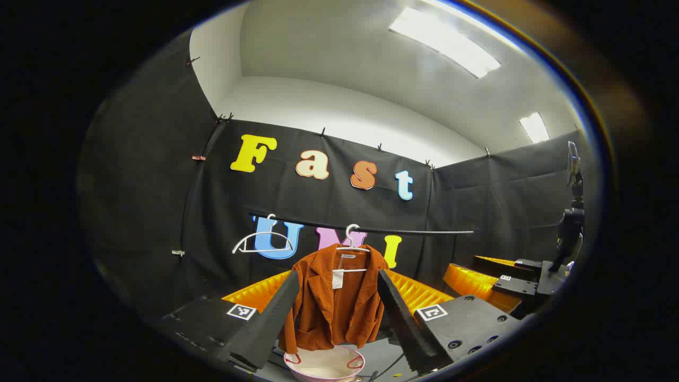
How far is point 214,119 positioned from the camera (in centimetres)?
102.4

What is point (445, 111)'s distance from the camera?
1925mm

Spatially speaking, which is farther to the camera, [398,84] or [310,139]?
[398,84]

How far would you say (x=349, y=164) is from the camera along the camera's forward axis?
52.24 inches

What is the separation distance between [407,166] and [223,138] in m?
1.635

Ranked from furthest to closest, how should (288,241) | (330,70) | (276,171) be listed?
(330,70)
(276,171)
(288,241)

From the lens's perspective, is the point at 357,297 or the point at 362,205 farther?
the point at 362,205

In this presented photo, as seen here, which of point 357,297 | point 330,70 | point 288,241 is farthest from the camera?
point 330,70

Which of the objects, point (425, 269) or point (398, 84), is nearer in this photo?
point (425, 269)

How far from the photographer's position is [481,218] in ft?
2.731

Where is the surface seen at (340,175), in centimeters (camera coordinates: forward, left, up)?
(127.2, -1.6, 15.2)

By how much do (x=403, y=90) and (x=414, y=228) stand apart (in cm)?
206.1

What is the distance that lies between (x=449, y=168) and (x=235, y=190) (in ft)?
5.608

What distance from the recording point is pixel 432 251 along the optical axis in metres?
1.158

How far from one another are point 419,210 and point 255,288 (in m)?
1.431

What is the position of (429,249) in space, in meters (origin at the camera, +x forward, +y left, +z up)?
(1.183, -0.745, -0.522)

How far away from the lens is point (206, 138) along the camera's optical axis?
3.205 feet

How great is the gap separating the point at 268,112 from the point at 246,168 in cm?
111.4

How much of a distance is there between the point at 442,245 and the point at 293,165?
1.366 metres

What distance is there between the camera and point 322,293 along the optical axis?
1.515 ft

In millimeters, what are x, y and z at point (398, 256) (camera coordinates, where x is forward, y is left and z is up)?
(1155, -452, -543)

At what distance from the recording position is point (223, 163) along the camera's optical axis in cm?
102.6

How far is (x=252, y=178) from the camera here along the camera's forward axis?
1.071 m
